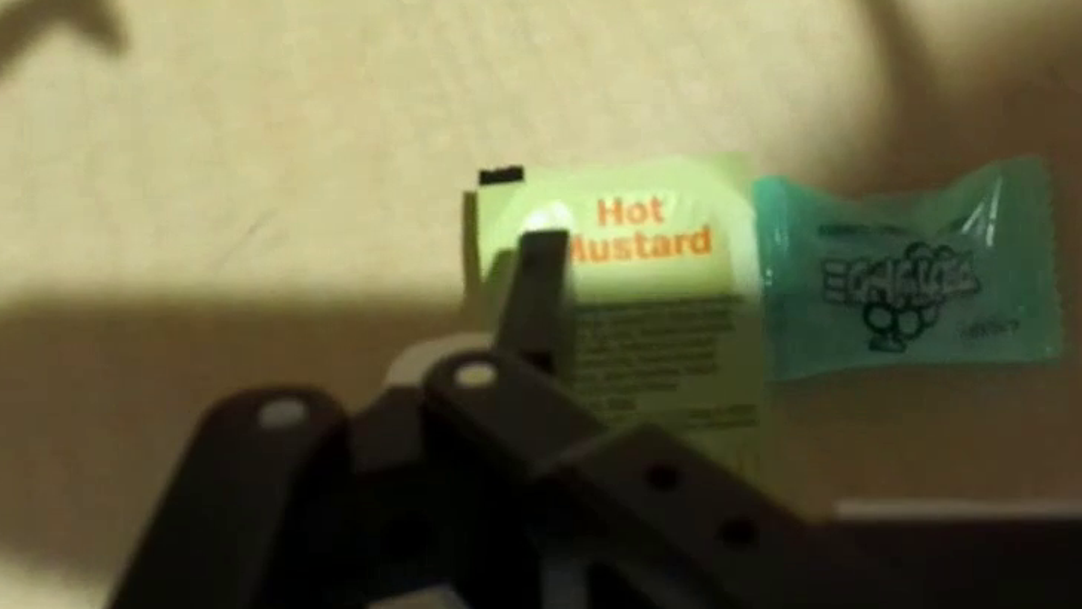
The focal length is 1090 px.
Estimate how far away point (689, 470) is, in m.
0.092
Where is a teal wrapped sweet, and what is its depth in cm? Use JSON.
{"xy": [917, 281], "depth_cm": 19.2}
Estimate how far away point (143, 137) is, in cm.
20.2
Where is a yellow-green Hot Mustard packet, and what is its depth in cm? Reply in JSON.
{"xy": [659, 340], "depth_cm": 17.8}
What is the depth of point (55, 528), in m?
0.185
